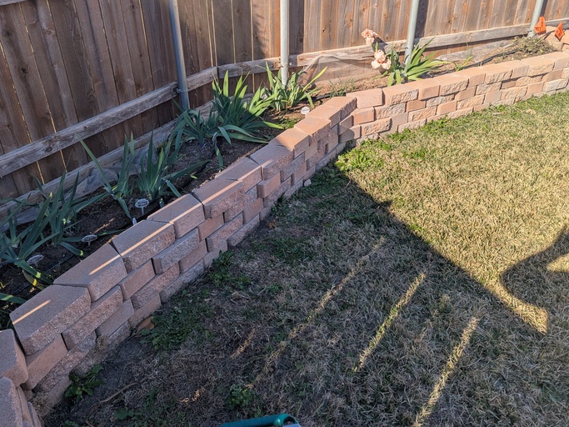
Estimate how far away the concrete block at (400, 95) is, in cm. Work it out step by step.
Endpoints: (384, 97), (418, 89)
True size ≈ 28.6 cm
Size in the image = √((418 - 384)² + (97 - 89)²) = 35 px
Focal length ≈ 460 px
Distance = focal length × true size / size in the image = 460 × 28.6 / 35 = 375.9 cm
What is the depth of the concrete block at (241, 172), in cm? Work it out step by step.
Endpoints: (215, 180), (249, 158)
True size ≈ 24.4 cm
Size in the image = √((249 - 215)² + (180 - 158)²) = 40 px
Distance = focal length × true size / size in the image = 460 × 24.4 / 40 = 280.6 cm
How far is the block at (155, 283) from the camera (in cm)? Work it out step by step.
Endpoints: (133, 306), (178, 267)
True size ≈ 28.7 cm
Size in the image = √((178 - 133)² + (306 - 267)²) = 60 px
Distance = focal length × true size / size in the image = 460 × 28.7 / 60 = 220.0 cm
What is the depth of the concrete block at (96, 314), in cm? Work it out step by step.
Endpoints: (64, 342), (121, 292)
True size ≈ 31.5 cm
Size in the image = √((121 - 64)² + (342 - 292)²) = 76 px
Distance = focal length × true size / size in the image = 460 × 31.5 / 76 = 190.7 cm
